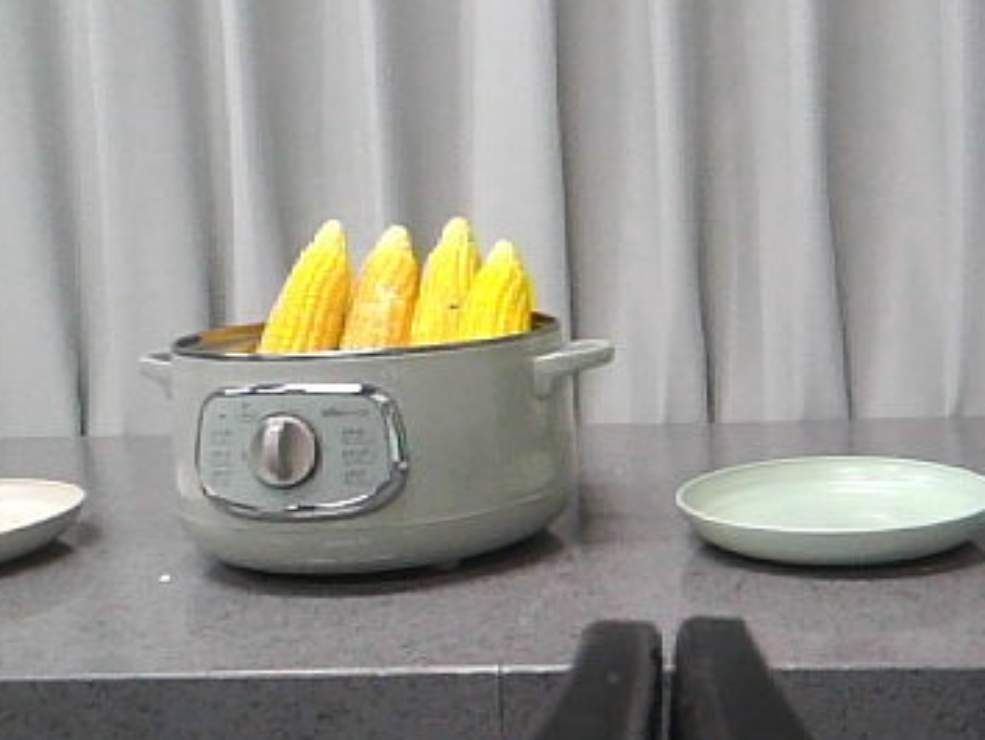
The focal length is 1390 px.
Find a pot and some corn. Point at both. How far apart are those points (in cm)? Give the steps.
Pot: pixel (421, 454), depth ≈ 76.3 cm
Corn: pixel (310, 310), depth ≈ 90.7 cm
Offset across the image ≈ 13.1 cm
Depth offset = 90.7 - 76.3 = 14.4 cm
Total distance = sqrt(offset across the image^2 + depth offset^2) = sqrt(13.1^2 + 14.4^2) = 19.5 cm
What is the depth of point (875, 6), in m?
1.224
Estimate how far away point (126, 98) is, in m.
1.266
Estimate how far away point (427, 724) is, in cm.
65.4
